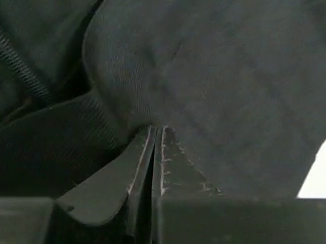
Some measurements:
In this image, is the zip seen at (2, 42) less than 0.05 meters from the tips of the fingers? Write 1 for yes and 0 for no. 0
